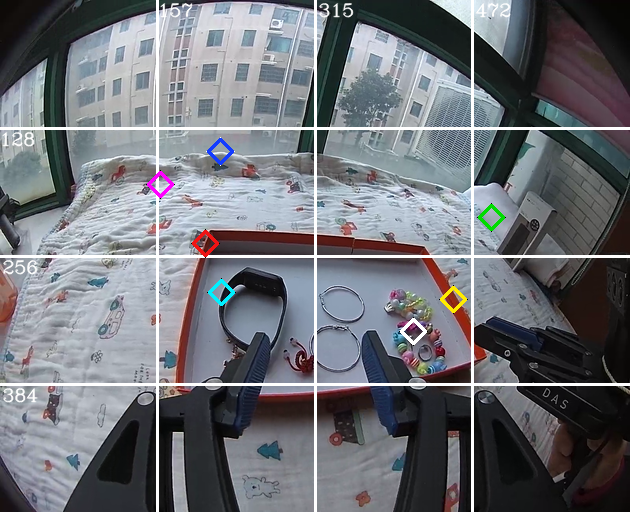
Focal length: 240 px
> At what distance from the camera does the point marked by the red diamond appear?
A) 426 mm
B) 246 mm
B)
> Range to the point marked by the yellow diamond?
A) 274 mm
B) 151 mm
A)
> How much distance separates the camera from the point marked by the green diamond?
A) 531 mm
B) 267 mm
A)
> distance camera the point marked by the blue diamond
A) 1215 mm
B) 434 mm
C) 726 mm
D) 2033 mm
B)
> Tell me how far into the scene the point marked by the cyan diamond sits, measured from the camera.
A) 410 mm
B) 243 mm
B)
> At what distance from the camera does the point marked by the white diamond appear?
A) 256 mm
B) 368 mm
A)
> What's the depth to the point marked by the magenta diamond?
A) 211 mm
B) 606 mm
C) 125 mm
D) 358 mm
D)
